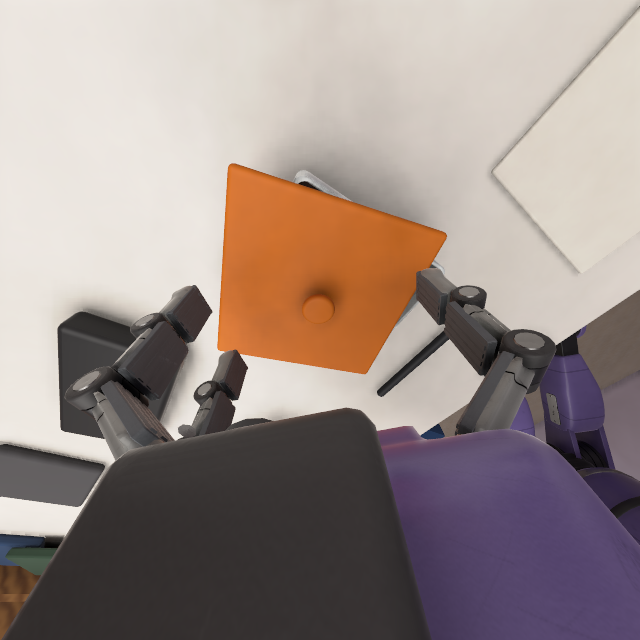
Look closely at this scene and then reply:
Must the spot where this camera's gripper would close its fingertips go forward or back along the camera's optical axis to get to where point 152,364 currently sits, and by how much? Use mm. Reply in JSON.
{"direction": "back", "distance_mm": 57}

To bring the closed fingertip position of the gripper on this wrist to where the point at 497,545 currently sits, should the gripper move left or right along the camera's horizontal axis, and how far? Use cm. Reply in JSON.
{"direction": "right", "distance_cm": 2.4}

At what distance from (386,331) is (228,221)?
6.17 inches

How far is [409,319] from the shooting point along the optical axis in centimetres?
29.7

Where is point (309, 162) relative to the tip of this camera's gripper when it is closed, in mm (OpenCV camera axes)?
(-7, -124, 41)

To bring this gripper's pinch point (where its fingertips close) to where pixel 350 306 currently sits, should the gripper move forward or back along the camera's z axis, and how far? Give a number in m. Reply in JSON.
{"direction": "forward", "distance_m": 0.045}

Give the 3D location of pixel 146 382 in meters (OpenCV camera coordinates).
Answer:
(-0.069, 0.025, 0.093)

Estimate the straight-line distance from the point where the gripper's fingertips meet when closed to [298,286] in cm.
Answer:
4.0

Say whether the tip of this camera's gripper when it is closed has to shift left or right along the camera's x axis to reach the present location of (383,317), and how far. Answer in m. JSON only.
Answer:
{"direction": "right", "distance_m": 0.058}

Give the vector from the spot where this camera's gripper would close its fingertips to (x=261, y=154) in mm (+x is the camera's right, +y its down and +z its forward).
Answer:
(-45, -127, 36)

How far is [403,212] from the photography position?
0.727 ft

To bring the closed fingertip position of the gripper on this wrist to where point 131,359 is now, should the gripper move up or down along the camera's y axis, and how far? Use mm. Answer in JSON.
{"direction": "down", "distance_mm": 22}

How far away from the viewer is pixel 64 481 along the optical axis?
462mm

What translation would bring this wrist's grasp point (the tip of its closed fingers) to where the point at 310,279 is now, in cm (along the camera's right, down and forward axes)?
(-0.5, -2.4, 2.8)

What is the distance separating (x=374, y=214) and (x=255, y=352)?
15.6 cm

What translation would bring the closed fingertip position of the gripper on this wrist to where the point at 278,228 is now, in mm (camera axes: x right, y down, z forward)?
(-26, -55, 5)

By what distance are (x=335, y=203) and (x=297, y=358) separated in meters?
0.142

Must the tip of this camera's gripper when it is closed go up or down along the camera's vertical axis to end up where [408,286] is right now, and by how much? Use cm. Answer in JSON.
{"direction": "up", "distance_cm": 2.0}

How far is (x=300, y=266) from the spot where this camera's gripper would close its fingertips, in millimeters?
41

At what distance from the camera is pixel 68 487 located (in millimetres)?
479
